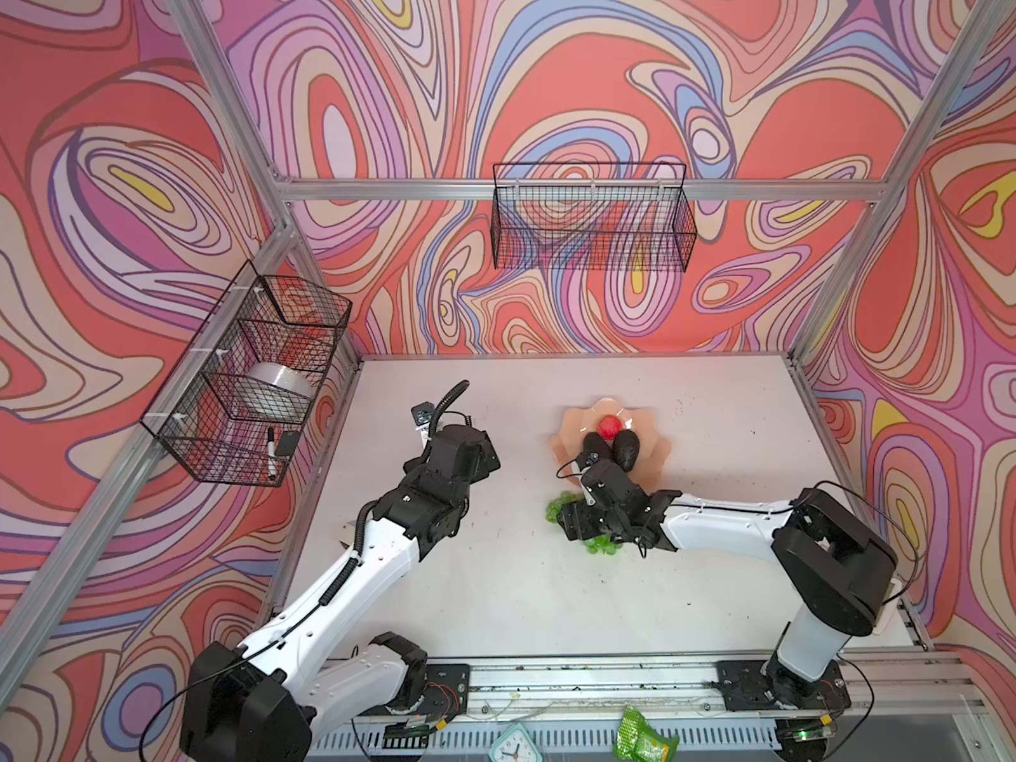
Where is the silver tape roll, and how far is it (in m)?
(277, 388), 0.711 m
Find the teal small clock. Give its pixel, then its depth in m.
(515, 745), 0.684 m
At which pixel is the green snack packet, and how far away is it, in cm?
(637, 740), 70.1 cm
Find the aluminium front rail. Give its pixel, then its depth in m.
(943, 687), 0.770 m
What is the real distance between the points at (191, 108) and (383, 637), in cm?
86.3
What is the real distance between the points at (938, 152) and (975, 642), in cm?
83.7
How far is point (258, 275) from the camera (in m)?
0.825
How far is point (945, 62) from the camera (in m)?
0.775
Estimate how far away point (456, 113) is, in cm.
84.4
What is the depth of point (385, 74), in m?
0.795
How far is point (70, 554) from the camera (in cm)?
51.3
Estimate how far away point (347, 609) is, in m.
0.459
